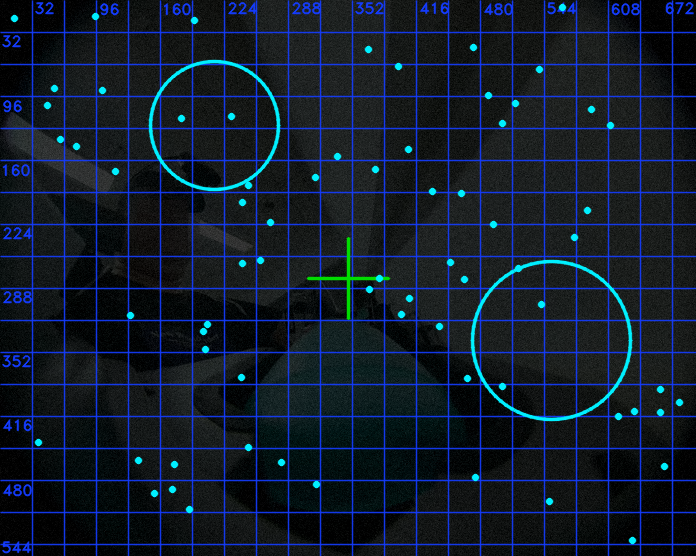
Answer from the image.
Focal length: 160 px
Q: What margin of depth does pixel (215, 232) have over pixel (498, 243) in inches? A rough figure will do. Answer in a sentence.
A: The additional distance from the camera to pixel (215, 232), beyond pixel (498, 243), is 54 in.
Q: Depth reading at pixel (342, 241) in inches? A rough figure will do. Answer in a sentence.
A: Pixel (342, 241) has a depth from the camera of 137 in.
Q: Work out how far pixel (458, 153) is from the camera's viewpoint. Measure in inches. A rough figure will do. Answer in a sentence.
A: Pixel (458, 153) is at a depth of 12 in.
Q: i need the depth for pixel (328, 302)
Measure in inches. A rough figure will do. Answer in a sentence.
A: Judging by eye, pixel (328, 302) is 7 in from the camera.
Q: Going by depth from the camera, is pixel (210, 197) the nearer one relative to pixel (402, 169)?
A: nope
